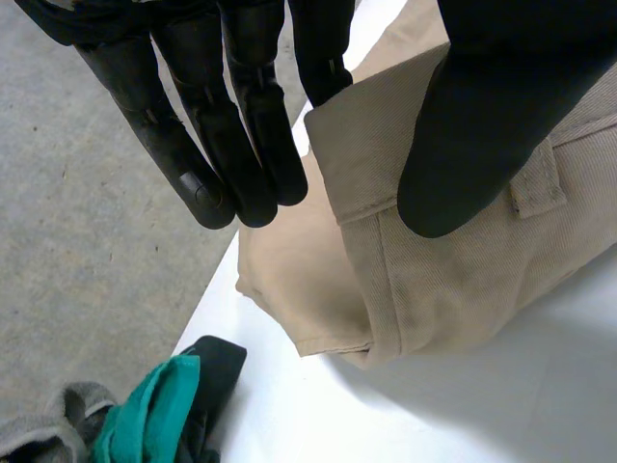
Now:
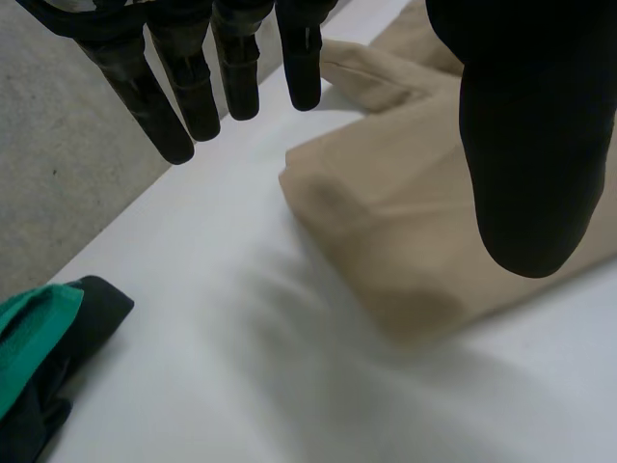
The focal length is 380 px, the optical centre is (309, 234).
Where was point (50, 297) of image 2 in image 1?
[175, 367]
